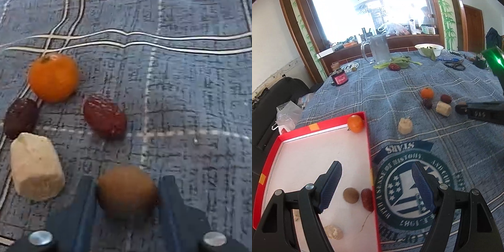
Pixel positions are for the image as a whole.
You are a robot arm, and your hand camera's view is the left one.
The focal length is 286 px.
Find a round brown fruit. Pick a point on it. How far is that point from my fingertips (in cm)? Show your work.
Where the fingertips would meet: pixel (127, 193), depth ≈ 12.9 cm
Round brown fruit: pixel (127, 191), depth ≈ 11.1 cm
Forward = object depth - fingertip depth = 11.1 - 12.9 = -1.8 cm
Right of the fingertips ≈ 0.0 cm
Down from the fingertips ≈ -0.6 cm
Distance = √(forward² + right² + down²) = √((-1.8)² + 0.0² + (-0.6)²) = 1.9 cm
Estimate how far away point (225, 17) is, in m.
0.196
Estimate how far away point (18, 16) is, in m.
0.249
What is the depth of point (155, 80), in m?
0.166
